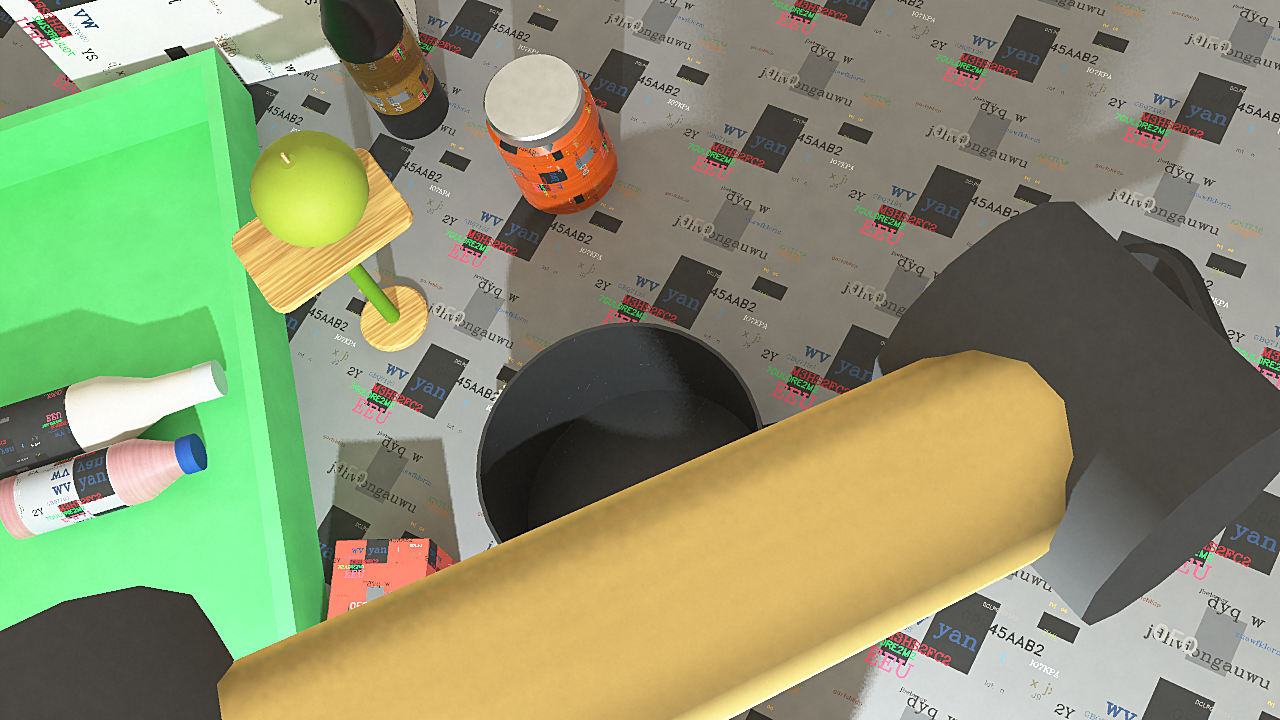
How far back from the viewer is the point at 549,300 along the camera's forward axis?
4.148 feet

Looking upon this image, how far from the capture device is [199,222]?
1362 millimetres

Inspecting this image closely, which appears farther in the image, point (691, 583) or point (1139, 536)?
point (1139, 536)

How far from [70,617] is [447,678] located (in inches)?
4.12

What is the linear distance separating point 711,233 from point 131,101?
51.7 cm

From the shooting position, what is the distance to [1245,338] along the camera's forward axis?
1.135 meters

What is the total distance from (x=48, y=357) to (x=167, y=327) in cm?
10.8

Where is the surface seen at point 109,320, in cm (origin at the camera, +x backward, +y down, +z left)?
(-134.1, -3.3, 44.9)

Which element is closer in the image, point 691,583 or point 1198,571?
point 691,583

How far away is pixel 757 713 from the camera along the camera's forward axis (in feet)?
3.608

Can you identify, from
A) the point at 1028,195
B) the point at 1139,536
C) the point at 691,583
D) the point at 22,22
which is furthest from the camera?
the point at 22,22

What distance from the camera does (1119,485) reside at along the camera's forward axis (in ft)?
1.701

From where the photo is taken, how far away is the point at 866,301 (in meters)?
1.207

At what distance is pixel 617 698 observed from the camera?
464mm

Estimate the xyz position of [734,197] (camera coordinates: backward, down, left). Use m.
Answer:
(-1.267, -0.130, -0.075)

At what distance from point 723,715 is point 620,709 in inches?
1.67

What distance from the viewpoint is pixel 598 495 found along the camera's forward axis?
1.185 m
